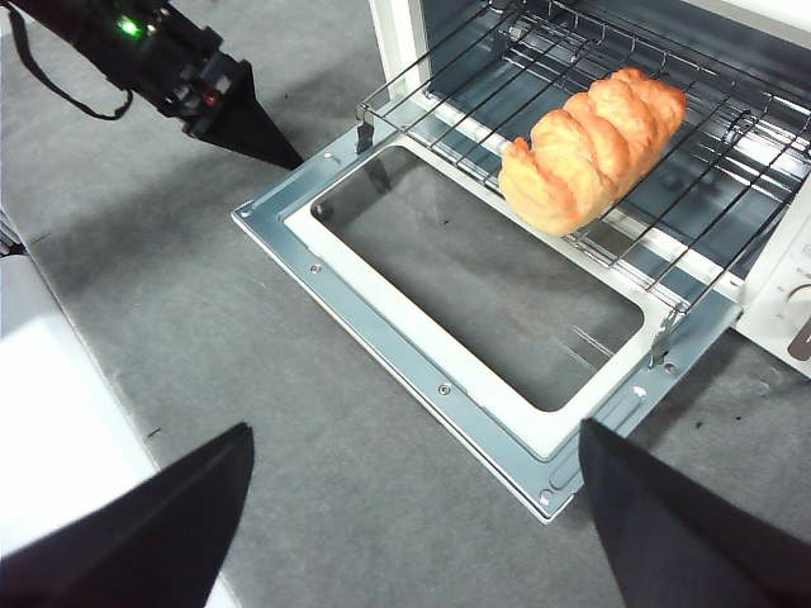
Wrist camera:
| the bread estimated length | 0.107 meters |
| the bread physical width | 0.057 meters |
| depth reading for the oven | 0.373 meters |
